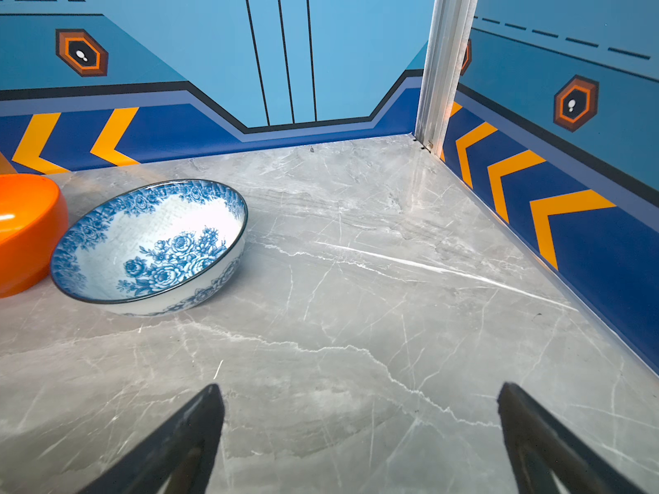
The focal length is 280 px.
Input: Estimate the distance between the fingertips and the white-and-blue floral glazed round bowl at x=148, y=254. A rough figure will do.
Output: 23 centimeters
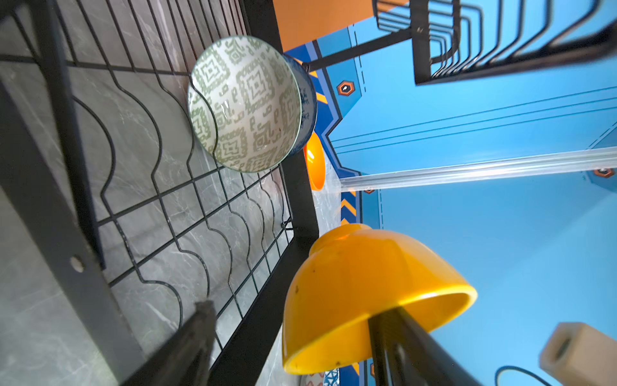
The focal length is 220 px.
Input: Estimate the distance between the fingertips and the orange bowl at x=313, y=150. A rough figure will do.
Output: 40 centimeters
